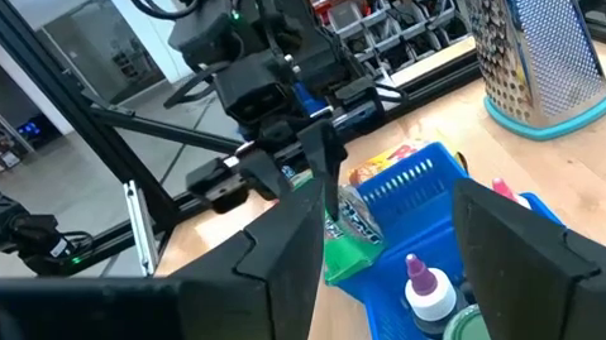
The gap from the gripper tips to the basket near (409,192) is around 12.8 inches.
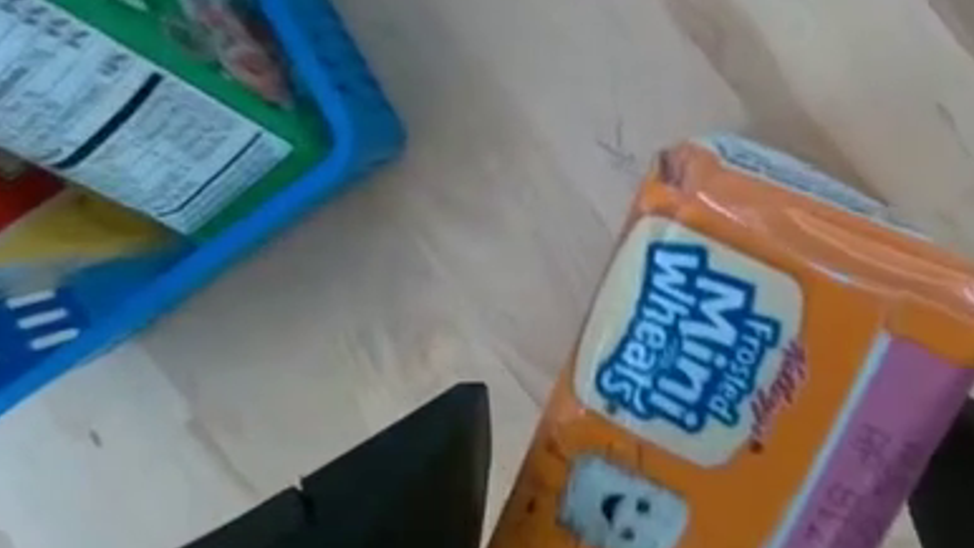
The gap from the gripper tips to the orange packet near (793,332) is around 1.3 inches.
